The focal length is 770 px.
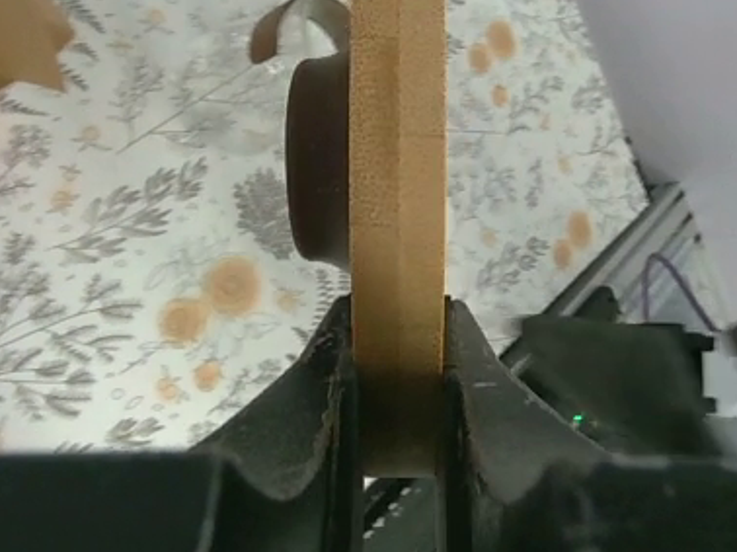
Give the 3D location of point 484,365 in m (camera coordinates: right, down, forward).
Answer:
(0.016, 0.012, 0.107)

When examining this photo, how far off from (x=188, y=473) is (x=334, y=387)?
0.198 feet

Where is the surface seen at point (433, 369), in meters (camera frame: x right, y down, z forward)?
(0.009, 0.012, 0.102)

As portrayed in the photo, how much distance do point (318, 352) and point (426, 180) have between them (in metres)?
0.035

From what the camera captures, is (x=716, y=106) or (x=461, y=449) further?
(x=716, y=106)

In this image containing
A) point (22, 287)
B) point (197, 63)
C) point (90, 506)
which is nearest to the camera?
point (90, 506)

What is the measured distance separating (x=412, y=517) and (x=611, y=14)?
0.574m

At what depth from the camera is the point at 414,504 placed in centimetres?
59.0

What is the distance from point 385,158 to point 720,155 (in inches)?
33.20

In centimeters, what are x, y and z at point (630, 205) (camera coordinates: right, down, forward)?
(28.5, -7.6, 81.2)

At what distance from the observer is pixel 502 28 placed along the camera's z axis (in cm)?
69.1

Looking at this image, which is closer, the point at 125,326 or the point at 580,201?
the point at 125,326

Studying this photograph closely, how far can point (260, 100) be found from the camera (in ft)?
1.714

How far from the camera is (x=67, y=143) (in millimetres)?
440

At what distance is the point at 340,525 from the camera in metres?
0.078

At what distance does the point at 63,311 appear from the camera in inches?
17.17

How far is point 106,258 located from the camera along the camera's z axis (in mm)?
452

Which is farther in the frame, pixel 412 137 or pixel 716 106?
pixel 716 106

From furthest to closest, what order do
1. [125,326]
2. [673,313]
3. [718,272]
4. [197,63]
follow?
[718,272], [673,313], [197,63], [125,326]

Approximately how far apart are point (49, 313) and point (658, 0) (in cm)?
66.9

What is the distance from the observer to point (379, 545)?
56.6 centimetres

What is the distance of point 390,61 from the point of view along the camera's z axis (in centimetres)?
9.2

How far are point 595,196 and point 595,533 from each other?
77.4cm
